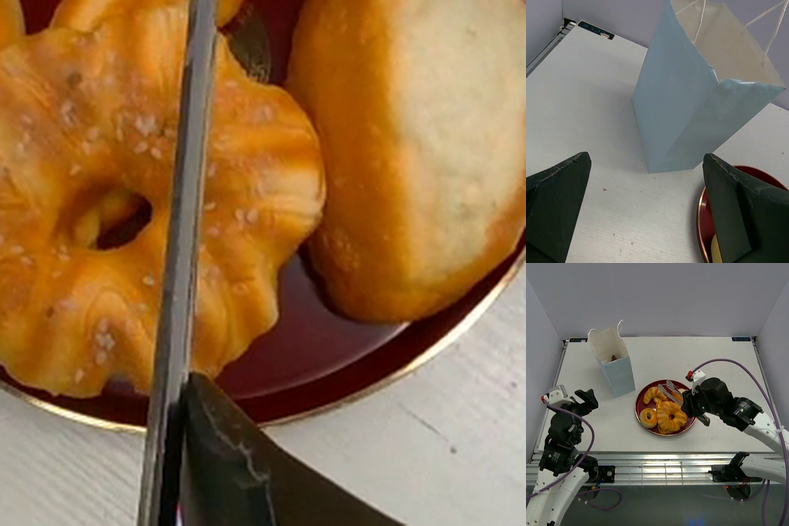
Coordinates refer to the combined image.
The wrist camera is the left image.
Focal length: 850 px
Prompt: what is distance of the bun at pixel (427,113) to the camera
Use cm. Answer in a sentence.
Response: The distance between the lens and the bun at pixel (427,113) is 29.5 centimeters.

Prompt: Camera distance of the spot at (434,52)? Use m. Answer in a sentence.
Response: The z-distance from the camera to the spot at (434,52) is 0.295 meters.

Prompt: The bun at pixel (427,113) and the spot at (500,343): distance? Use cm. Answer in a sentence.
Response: The 3D distance between the bun at pixel (427,113) and the spot at (500,343) comes to 11.0 centimeters.

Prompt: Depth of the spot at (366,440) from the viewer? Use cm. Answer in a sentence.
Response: The spot at (366,440) sits 35.3 centimeters from the camera.

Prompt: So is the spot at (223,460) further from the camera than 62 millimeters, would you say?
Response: yes

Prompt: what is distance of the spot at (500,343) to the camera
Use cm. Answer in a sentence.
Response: The spot at (500,343) sits 35.7 centimeters from the camera.

